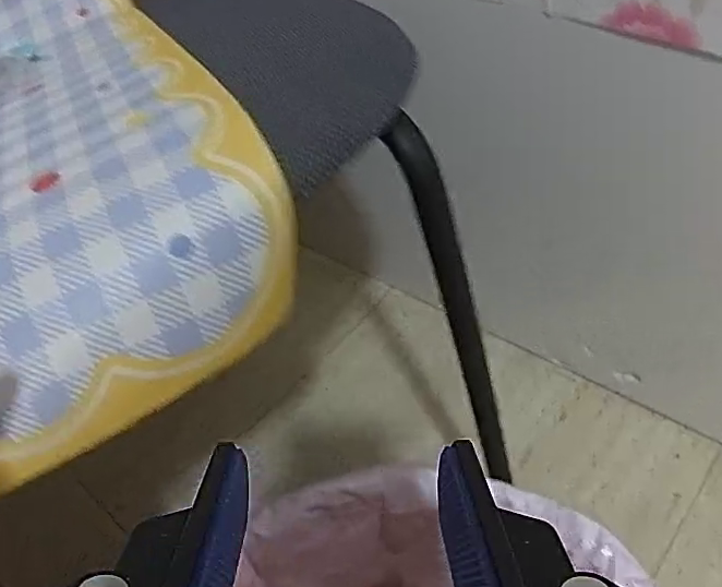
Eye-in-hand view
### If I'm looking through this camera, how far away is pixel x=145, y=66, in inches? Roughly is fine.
The camera is 15 in from pixel x=145, y=66.

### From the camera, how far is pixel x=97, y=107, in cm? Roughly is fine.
Roughly 35 cm from the viewpoint.

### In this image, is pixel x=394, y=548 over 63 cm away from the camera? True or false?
False

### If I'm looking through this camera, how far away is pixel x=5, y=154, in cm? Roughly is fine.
That's 33 cm.

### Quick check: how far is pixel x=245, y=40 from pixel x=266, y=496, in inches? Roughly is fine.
Somewhere around 20 in.

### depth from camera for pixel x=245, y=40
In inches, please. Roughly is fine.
Looks like 14 in.

